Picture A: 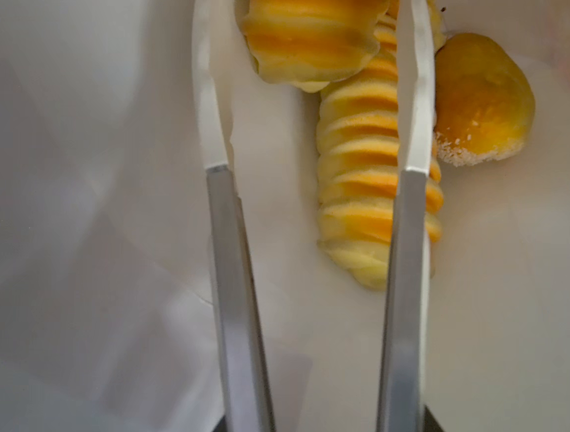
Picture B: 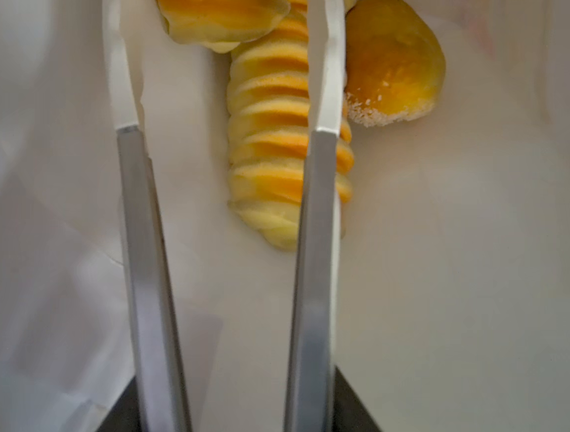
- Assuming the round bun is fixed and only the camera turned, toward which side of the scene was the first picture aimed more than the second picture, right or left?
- left
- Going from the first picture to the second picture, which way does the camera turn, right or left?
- right
